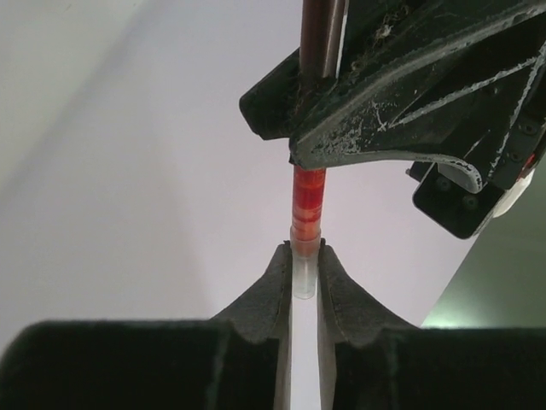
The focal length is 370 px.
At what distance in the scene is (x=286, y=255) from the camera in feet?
0.40

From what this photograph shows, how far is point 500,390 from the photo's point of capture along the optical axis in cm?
2.9

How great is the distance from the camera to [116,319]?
31.71 inches

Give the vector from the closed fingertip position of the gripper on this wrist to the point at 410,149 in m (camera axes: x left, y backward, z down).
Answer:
(-0.031, 0.033, -0.035)

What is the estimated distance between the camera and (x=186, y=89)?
0.78 m

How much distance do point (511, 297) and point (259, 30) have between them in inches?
45.59

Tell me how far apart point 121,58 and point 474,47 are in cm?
78.7

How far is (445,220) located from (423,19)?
0.481ft

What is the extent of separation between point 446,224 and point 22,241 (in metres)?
0.81

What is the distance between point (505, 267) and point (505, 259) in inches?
1.16

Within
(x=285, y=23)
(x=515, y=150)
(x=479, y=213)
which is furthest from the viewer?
(x=285, y=23)

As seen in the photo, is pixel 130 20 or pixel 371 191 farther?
pixel 371 191

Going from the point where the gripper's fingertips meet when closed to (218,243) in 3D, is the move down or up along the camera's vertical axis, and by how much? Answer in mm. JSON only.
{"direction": "down", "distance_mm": 68}

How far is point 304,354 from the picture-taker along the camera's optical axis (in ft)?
2.89

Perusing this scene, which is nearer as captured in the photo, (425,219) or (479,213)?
(479,213)

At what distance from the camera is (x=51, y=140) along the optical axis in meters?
0.75

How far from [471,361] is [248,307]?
0.06 metres

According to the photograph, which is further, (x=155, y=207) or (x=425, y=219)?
(x=425, y=219)

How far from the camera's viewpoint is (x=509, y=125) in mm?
123

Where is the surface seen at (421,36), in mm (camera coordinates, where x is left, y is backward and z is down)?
(-37, -87, -42)

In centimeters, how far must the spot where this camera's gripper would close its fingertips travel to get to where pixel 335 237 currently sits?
71.2

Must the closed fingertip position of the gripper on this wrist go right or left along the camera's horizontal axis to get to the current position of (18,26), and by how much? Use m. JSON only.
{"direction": "left", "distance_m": 0.328}

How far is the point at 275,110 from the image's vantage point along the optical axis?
3.63 inches

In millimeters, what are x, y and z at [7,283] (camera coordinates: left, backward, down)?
(514, -767, 152)

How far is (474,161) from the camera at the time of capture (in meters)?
0.14

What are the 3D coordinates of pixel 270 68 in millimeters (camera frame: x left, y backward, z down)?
(5, -806, -297)

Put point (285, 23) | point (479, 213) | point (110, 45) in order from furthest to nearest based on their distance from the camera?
point (285, 23) → point (110, 45) → point (479, 213)
